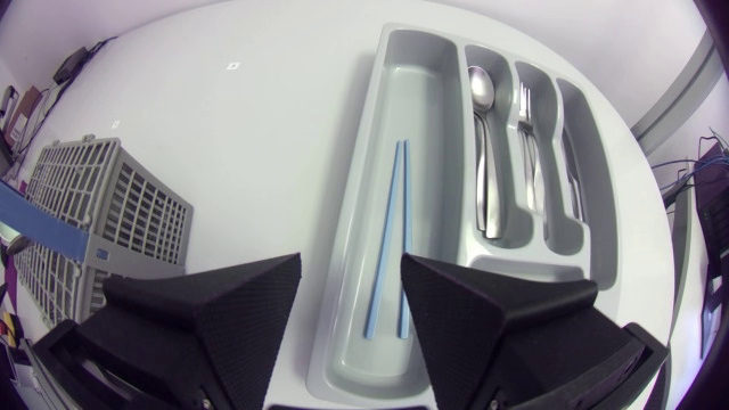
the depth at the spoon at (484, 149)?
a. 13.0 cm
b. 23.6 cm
b.
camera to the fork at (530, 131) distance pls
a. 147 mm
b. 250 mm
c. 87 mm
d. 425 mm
b.
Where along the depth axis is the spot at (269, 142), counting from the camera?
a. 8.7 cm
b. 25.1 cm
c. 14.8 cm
b.
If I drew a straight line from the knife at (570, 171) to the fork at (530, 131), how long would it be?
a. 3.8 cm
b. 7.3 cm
b.
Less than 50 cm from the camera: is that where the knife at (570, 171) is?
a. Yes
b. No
a.
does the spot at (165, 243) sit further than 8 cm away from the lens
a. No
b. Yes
b.
